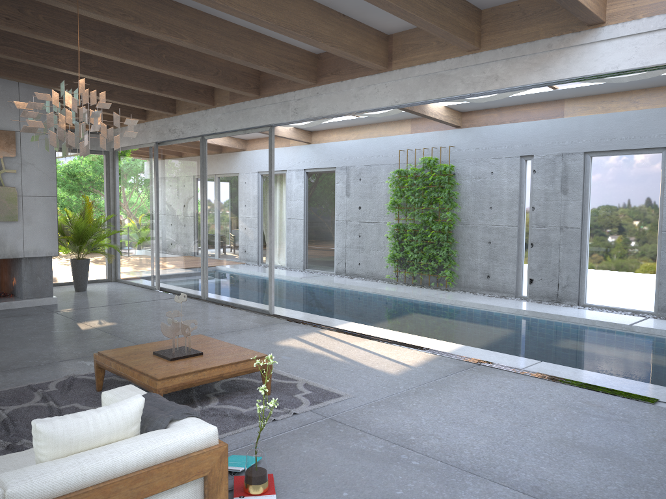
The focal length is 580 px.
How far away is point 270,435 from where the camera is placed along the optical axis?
401 centimetres

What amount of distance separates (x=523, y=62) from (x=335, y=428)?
145 inches

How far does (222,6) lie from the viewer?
4.98m

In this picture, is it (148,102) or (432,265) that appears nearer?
(148,102)

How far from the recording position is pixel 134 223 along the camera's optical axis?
11.3 metres

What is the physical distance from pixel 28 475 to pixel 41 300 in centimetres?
756

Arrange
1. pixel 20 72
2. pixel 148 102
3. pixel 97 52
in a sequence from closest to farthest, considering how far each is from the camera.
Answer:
1. pixel 97 52
2. pixel 20 72
3. pixel 148 102

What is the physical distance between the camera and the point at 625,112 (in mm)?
8719

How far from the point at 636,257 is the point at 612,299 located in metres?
0.75

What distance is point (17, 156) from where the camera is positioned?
8.70 meters

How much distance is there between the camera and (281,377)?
535cm

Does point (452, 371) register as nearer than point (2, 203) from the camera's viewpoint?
Yes

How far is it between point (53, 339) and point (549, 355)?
574cm

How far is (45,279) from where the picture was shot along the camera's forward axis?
920cm

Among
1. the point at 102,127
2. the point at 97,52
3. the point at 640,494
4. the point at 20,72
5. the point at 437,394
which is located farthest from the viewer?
the point at 20,72

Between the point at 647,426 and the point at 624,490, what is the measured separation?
46.0 inches

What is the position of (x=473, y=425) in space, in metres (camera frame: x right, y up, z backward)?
(1.03, -1.29, -4.22)

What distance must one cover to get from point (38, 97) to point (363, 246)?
933 cm

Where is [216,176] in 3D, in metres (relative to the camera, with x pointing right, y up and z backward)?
(-1.87, 1.18, -9.31)

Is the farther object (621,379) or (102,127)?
(621,379)

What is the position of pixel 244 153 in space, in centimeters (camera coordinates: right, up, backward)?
(-134, 146, -874)

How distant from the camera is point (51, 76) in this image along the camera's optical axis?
27.6 ft

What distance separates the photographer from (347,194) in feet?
42.5
